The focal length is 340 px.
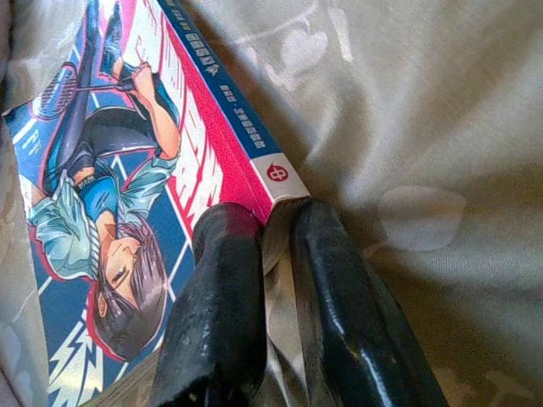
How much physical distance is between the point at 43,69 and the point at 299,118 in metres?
0.24

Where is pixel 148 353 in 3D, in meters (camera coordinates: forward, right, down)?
(0.125, -0.043, 0.057)

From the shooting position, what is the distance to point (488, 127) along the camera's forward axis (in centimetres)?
7.0

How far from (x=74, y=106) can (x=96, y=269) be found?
100 mm

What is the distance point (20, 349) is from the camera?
19.7cm

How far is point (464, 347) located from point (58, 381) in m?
0.17

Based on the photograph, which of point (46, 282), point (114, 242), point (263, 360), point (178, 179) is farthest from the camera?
point (46, 282)

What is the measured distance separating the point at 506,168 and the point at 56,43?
276mm

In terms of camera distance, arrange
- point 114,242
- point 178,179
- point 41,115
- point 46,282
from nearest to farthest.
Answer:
point 178,179 < point 114,242 < point 46,282 < point 41,115

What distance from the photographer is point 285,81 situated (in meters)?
0.10

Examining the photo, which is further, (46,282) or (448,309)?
(46,282)

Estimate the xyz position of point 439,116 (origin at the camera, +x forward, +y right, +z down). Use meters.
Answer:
(0.076, 0.039, -0.019)

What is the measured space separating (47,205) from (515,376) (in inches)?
8.62

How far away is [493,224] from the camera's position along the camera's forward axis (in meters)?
0.07

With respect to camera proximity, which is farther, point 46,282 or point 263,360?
point 46,282

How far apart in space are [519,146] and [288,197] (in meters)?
0.05

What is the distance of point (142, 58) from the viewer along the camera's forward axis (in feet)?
0.51

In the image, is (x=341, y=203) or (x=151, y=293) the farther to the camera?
(x=151, y=293)

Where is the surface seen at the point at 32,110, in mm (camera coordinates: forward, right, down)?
(234, -161, -62)

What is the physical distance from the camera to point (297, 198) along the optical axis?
0.09 m

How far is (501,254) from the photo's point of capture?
6.9cm

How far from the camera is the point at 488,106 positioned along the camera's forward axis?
70 millimetres

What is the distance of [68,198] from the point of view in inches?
7.15
